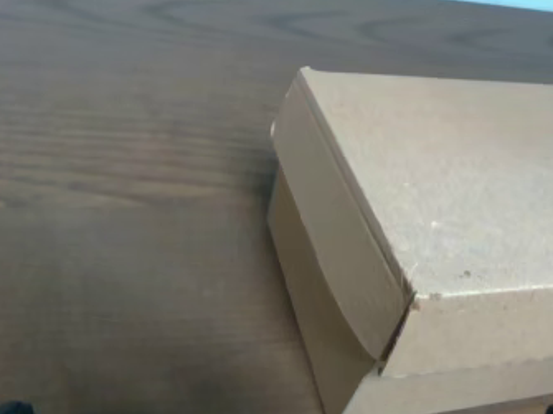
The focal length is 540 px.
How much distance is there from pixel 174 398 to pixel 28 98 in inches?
9.52

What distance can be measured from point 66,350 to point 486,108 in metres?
0.226

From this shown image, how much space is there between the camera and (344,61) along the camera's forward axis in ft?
1.606

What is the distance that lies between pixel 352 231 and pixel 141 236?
0.144 metres

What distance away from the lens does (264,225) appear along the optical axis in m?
0.320

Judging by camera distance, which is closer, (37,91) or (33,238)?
(33,238)

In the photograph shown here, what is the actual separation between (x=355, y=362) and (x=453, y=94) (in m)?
0.139

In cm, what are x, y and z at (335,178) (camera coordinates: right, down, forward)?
(2.3, -1.1, 20.8)

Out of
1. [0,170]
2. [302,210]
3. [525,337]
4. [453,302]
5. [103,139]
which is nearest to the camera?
[453,302]

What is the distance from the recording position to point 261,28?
50.6cm

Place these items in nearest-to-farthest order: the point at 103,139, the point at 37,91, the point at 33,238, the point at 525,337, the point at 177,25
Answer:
the point at 525,337
the point at 33,238
the point at 103,139
the point at 37,91
the point at 177,25

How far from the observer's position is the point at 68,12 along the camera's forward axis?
464 mm

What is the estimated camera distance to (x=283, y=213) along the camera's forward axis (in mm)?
293

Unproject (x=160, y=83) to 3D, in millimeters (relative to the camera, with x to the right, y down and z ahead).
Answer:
(-87, -92, 411)

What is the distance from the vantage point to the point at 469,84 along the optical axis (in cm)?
27.4

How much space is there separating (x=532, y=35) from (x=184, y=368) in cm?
57.5

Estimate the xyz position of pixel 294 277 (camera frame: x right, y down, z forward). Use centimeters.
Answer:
(0.9, 3.7, 27.6)

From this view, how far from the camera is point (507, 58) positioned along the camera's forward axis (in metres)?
0.564

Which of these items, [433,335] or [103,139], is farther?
[103,139]

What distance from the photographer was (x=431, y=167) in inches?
8.39

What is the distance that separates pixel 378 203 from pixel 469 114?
91 mm

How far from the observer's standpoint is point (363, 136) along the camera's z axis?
0.220 m

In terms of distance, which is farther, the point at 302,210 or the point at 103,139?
the point at 103,139
